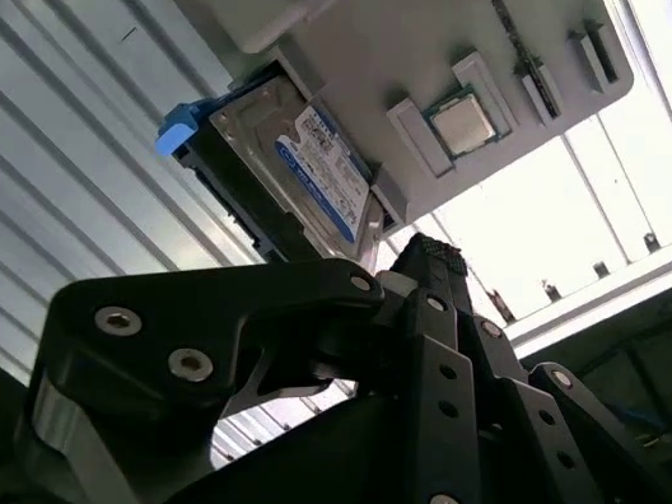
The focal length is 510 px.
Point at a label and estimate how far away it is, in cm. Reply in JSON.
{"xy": [320, 161], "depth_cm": 26.2}
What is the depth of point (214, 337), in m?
0.08
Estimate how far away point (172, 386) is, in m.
0.07
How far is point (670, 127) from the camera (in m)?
0.33
